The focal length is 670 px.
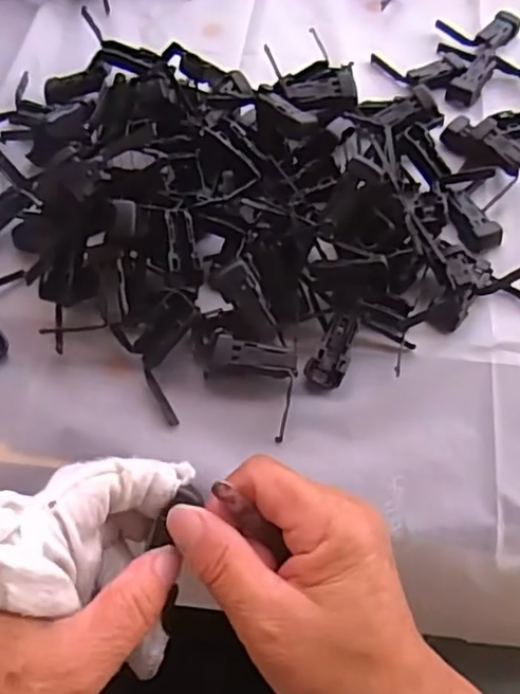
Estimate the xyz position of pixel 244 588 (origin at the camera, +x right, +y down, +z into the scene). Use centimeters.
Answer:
(-0.5, 8.6, 23.9)

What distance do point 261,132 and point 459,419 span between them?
0.22 metres

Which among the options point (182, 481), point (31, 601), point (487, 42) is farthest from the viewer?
point (487, 42)

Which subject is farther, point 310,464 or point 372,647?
point 310,464

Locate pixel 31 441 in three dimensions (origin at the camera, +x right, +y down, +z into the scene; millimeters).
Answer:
(-121, 50, 356)

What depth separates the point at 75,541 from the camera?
0.24 m

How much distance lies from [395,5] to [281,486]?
0.46 meters

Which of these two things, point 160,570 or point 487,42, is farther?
point 487,42

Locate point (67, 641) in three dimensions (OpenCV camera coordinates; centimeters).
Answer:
(-6.4, 9.8, 22.3)

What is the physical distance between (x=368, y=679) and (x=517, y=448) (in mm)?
180

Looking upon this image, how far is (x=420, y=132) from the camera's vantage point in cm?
44.1

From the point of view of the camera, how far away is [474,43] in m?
0.52

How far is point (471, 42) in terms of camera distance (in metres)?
0.53

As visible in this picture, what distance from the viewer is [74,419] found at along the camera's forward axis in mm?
362

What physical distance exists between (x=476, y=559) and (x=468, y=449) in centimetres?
5.7

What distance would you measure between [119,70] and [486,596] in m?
0.40

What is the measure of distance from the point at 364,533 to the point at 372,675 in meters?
0.05

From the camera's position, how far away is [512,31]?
0.53 meters

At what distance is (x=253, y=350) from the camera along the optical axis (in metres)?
0.37

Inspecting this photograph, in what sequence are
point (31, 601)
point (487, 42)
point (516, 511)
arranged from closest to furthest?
point (31, 601), point (516, 511), point (487, 42)

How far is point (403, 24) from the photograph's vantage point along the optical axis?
54.4 cm

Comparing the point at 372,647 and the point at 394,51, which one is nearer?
the point at 372,647

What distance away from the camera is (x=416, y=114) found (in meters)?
0.46
